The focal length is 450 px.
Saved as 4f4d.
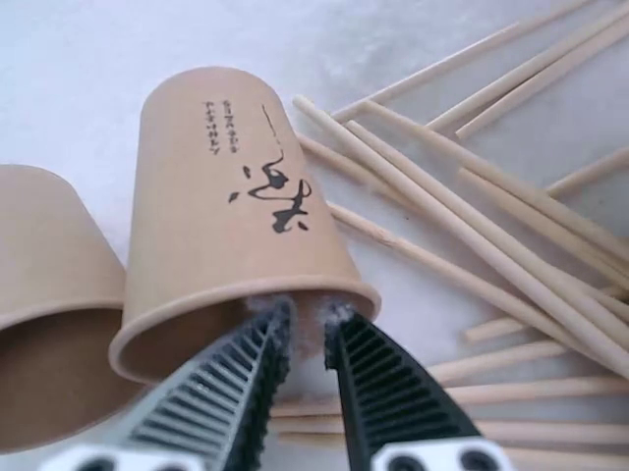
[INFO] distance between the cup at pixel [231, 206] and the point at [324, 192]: 4.8 centimeters
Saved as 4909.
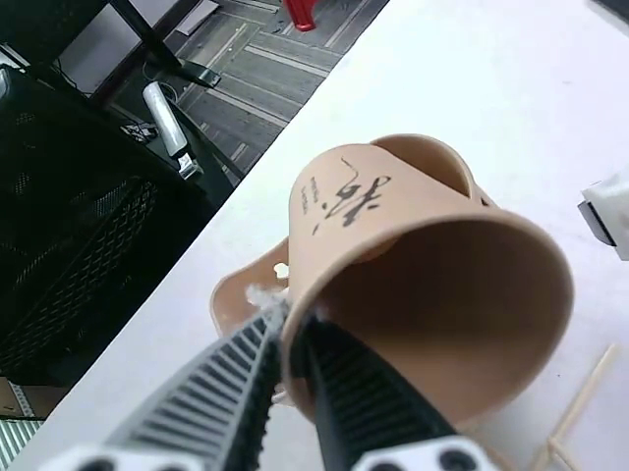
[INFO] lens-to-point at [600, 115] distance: 34.1 centimeters
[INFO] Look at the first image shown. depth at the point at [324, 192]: 15.7 centimeters
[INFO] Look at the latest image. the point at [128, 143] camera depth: 55.0 centimeters
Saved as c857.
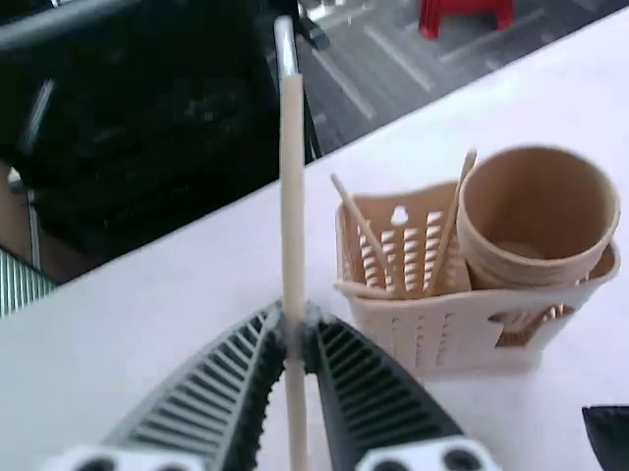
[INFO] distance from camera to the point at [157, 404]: 9.4 centimeters
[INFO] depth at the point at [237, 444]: 8.8 centimeters
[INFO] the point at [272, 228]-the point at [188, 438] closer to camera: The point at [188, 438]
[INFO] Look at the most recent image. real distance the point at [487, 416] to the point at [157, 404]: 30.5 centimeters
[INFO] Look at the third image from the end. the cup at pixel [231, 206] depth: 11.8 centimeters
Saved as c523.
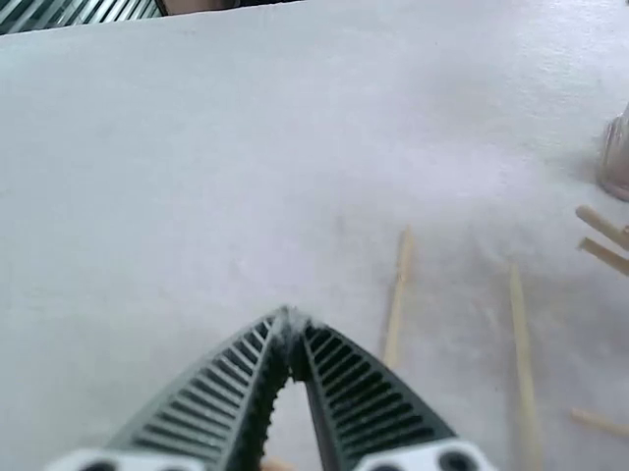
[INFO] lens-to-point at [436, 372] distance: 18.1 centimeters
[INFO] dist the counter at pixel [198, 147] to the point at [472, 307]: 17.5 centimeters
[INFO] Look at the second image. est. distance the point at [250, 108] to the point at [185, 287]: 120.0 centimeters
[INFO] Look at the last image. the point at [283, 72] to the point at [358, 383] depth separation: 19.3 centimeters
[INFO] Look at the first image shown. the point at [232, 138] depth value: 13.2 centimeters
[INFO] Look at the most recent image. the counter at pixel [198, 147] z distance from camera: 26.7 centimeters
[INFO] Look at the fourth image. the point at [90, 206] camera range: 25.3 centimeters
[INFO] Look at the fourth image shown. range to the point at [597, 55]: 26.6 centimeters
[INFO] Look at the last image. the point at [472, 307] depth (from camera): 19.3 centimeters
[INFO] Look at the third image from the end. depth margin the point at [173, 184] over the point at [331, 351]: 54.2 centimeters
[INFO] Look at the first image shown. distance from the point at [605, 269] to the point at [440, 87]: 7.5 centimeters
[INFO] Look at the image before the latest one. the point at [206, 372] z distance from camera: 10.5 centimeters
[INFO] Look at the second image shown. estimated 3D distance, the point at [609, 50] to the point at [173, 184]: 53.1 centimeters
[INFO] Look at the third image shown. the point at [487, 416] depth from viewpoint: 33.0 centimeters
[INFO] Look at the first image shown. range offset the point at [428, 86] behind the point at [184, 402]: 5.0 centimeters
